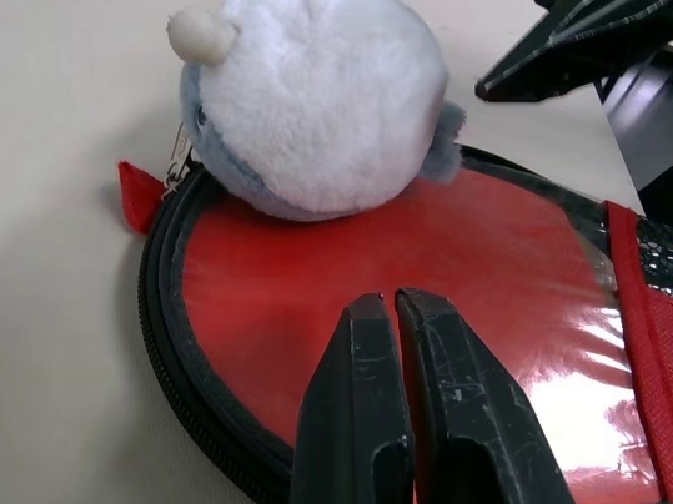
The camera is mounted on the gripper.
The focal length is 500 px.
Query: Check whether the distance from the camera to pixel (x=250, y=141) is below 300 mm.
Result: yes
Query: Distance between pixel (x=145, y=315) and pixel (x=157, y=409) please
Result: approx. 24 mm
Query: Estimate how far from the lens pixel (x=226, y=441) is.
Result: approx. 108 mm
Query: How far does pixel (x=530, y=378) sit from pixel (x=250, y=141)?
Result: approx. 104 mm
